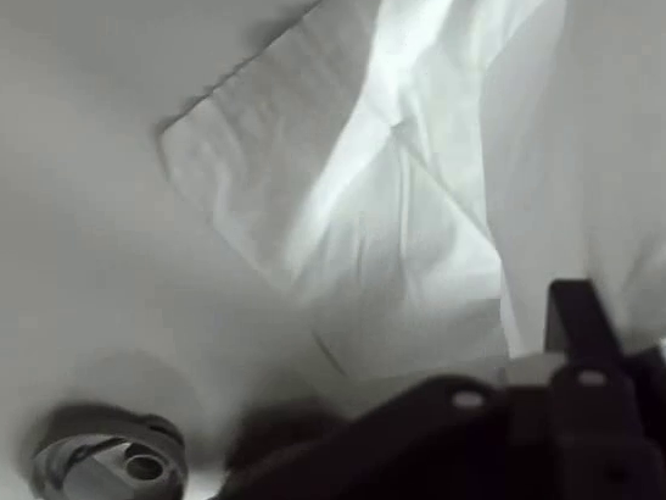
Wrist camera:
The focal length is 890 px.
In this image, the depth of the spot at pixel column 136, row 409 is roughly 52.8 centimetres.
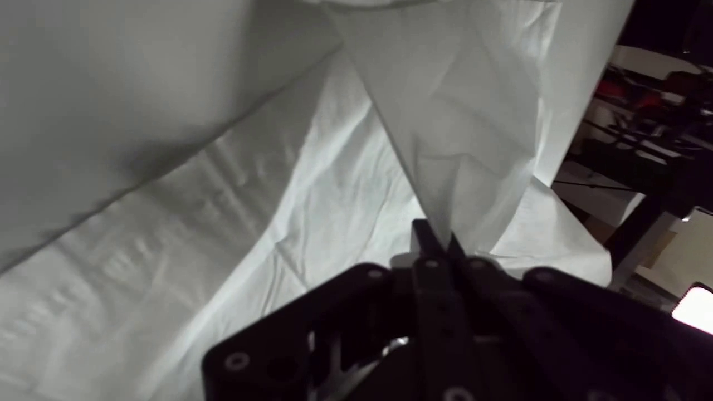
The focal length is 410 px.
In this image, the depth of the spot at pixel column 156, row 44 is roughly 11.8 centimetres.
